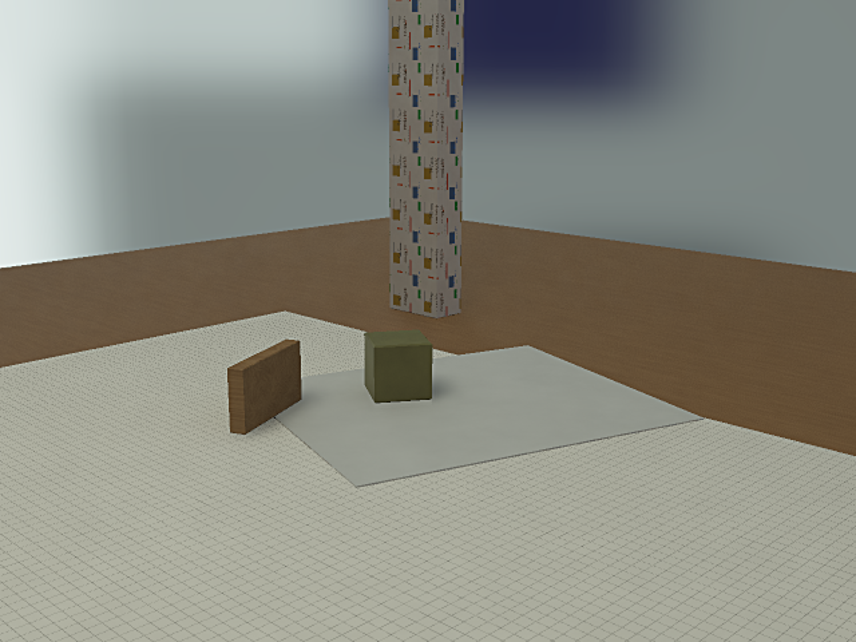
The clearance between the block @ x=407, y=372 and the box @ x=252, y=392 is 0.068 meters.
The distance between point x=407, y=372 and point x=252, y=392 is 0.162 meters.
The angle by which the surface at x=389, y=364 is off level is 90°.
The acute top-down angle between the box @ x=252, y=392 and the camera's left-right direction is 70°.
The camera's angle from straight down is 77°.
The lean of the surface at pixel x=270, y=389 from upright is 0°.
